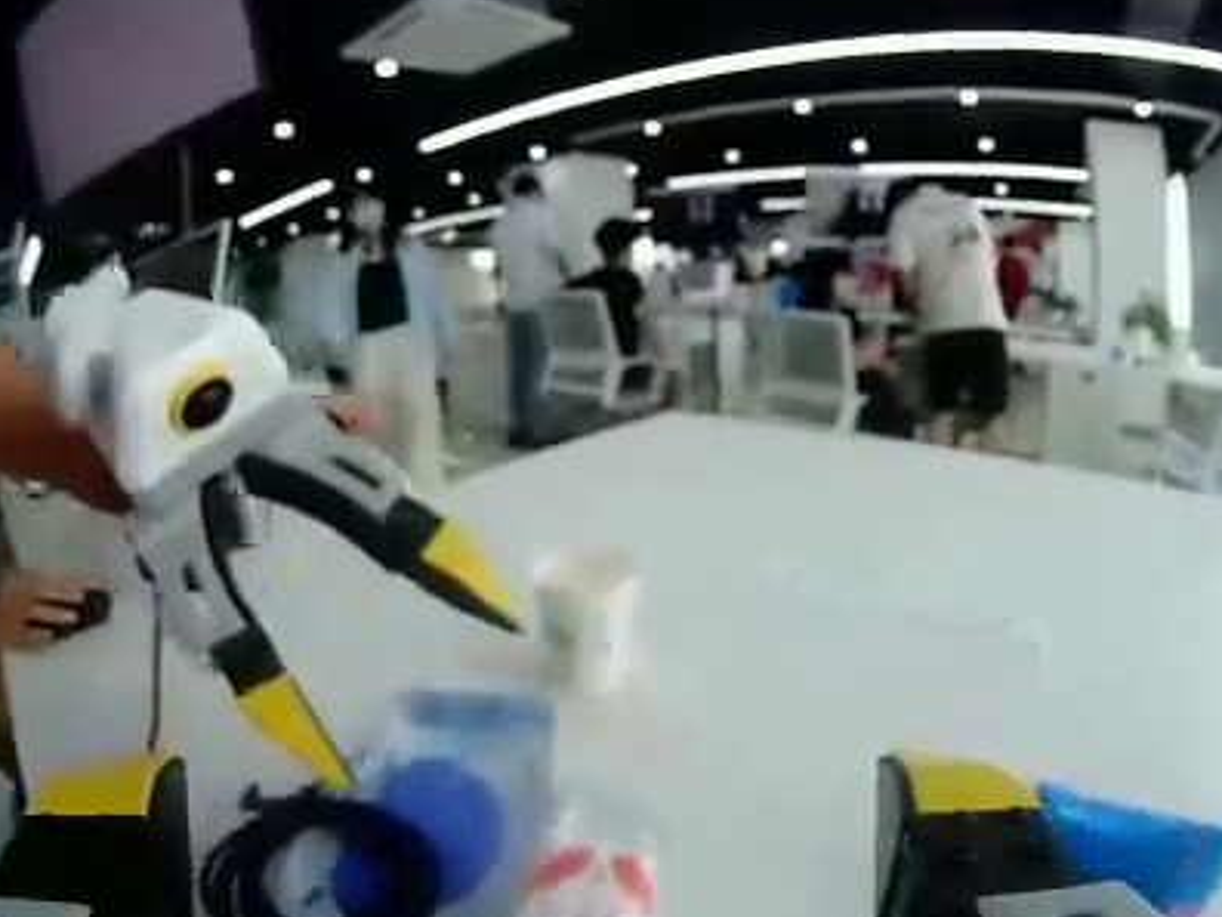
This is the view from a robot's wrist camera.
Prompt: What does the paper cup at pixel <587, 594> measure across?
a) 0.04 metres b) 0.06 metres
Response: b)

Prompt: Work out how far the paper cup at pixel <587, 594> is from the camera's viewpoint.
a) 0.11 metres b) 0.39 metres c) 0.21 metres d) 0.06 metres
Response: b)

Prompt: Sanity check: how long is the paper cup at pixel <587, 594> really?
a) 0.09 metres b) 0.30 metres c) 0.14 metres d) 0.20 metres
Response: a)

